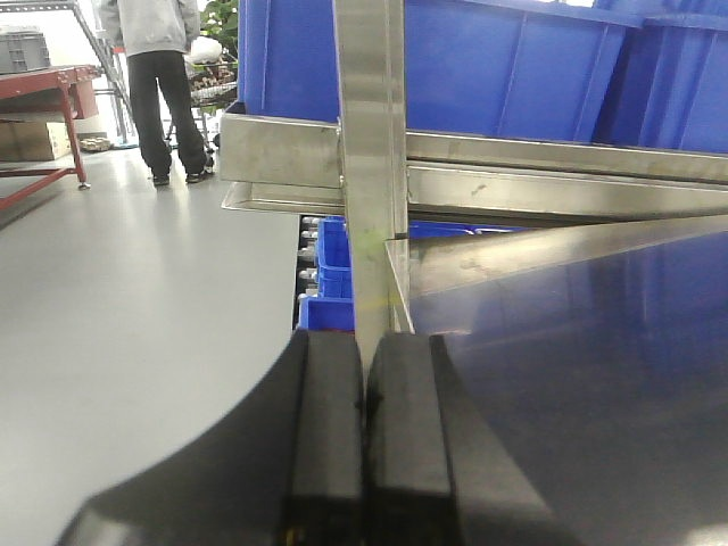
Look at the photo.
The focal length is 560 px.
<question>Now determine: the spot at (569, 25) or the spot at (141, 499), which is farther from the camera?
(A) the spot at (141, 499)
(B) the spot at (569, 25)</question>
<answer>(B) the spot at (569, 25)</answer>
<question>Please tell me whether the spot at (236, 479) or the spot at (412, 373) is farther from the camera.
(A) the spot at (412, 373)
(B) the spot at (236, 479)</question>
<answer>(A) the spot at (412, 373)</answer>
<question>I'm trying to figure out if the spot at (189, 263) or the spot at (602, 476) is closer to the camera. Which?
(A) the spot at (189, 263)
(B) the spot at (602, 476)</question>
<answer>(B) the spot at (602, 476)</answer>
<question>Looking at this photo, what's the depth of the spot at (556, 336)?
(A) 0.370 m
(B) 0.770 m
(C) 3.324 m
(D) 1.599 m</question>
<answer>(A) 0.370 m</answer>
<question>How far is the spot at (141, 499) from the spot at (602, 476)?
(A) 1.160 m
(B) 0.528 m
(C) 0.240 m
(D) 0.109 m</question>
<answer>(C) 0.240 m</answer>
